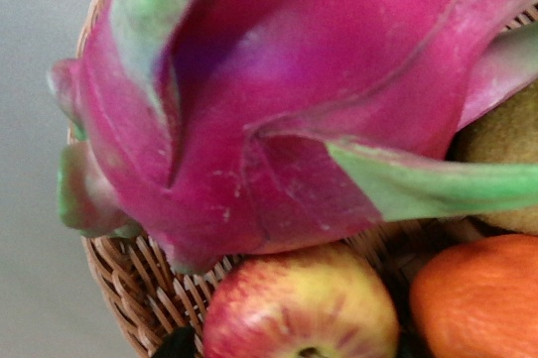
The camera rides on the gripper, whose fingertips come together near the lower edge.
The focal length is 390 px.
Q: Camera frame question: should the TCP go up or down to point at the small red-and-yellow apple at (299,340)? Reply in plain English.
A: To point right at the small red-and-yellow apple at (299,340), the image-frame shift for the gripper is up.
